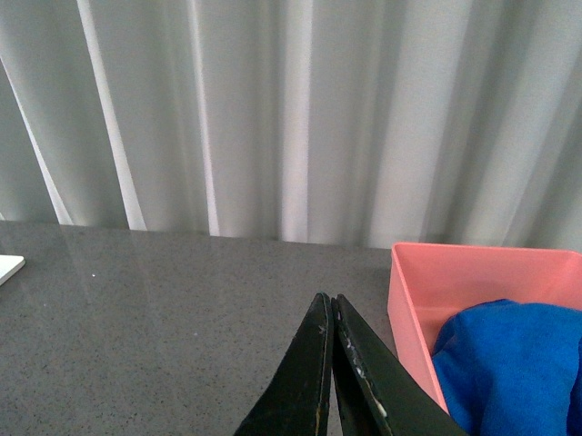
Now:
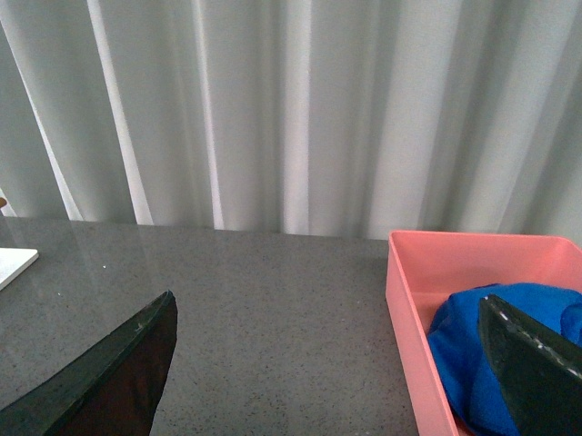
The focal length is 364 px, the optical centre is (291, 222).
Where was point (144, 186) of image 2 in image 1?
[136, 190]
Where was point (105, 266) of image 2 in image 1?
[94, 275]
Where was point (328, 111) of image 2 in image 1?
[329, 115]
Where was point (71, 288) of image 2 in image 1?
[57, 298]
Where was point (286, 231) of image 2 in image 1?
[285, 238]
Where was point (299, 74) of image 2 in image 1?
[299, 75]
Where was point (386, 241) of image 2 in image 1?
[389, 251]
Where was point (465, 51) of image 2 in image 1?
[473, 54]
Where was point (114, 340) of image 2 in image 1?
on the gripper
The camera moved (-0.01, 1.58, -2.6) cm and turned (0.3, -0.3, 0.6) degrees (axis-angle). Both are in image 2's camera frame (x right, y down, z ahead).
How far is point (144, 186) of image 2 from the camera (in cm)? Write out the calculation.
Match in image 1: (136, 190)
Lens distortion: small
Without the rotation = (136, 190) rotated by (-0.3, 0.3, -0.6) degrees = (138, 194)
Shift in y = 194 - 186 = 8 px, too small to triangulate
Depth ≈ 68.2 cm
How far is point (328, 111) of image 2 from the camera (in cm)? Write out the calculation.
Match in image 1: (329, 115)
Lens distortion: small
Without the rotation = (329, 115) rotated by (-0.3, 0.3, -0.6) degrees = (330, 117)
Shift in y = 117 - 111 = 6 px, too small to triangulate
Depth ≈ 57.5 cm
